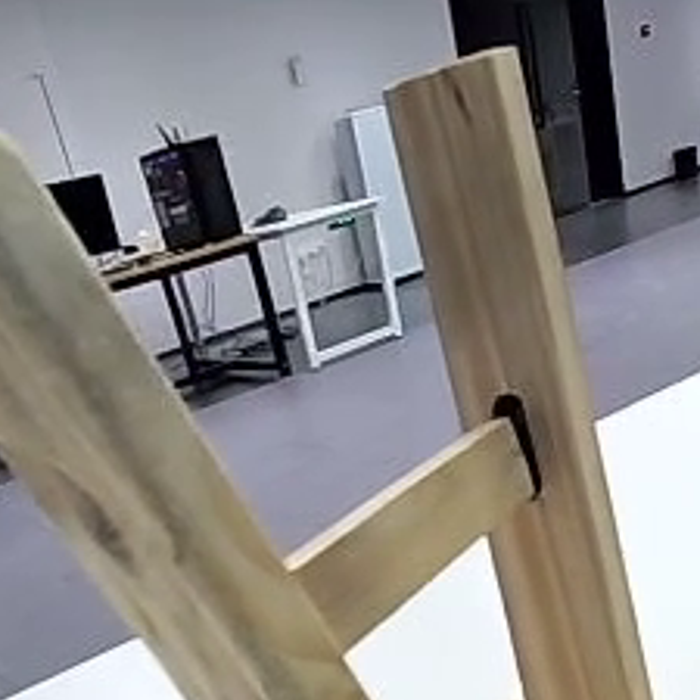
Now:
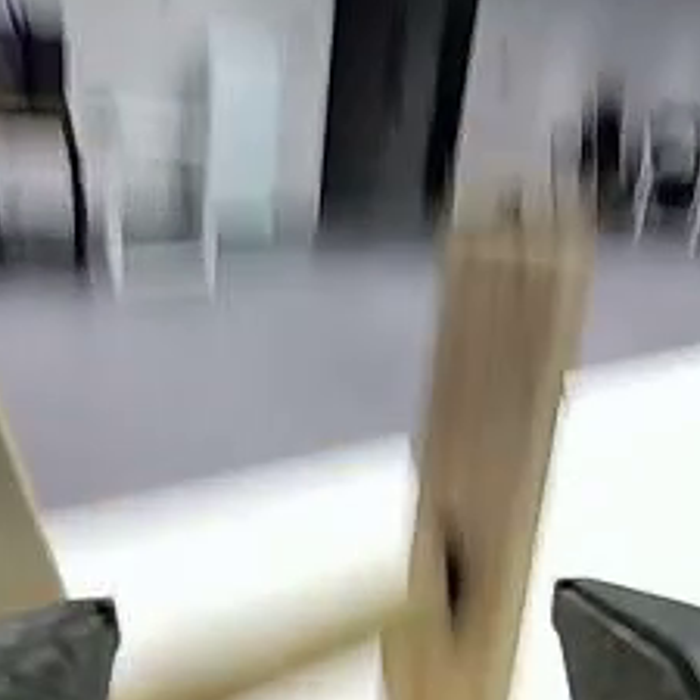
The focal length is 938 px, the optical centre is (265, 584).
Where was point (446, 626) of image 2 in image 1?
moved
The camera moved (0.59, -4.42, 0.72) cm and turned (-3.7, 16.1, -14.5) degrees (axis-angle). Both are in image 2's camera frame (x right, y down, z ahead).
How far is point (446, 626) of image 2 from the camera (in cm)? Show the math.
In image 1: it moved, so can't triangulate
Depth ≈ 25.1 cm
